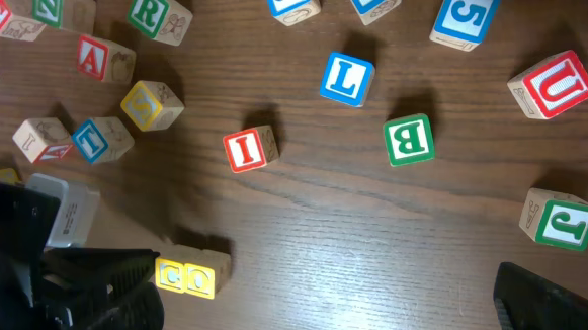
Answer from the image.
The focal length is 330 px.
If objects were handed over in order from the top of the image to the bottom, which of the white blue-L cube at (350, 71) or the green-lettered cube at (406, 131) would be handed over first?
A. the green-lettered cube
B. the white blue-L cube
B. the white blue-L cube

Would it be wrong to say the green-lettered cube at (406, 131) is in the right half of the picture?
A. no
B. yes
A. no

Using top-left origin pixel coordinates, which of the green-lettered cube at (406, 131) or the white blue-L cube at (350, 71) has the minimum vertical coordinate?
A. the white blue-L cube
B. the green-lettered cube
A. the white blue-L cube

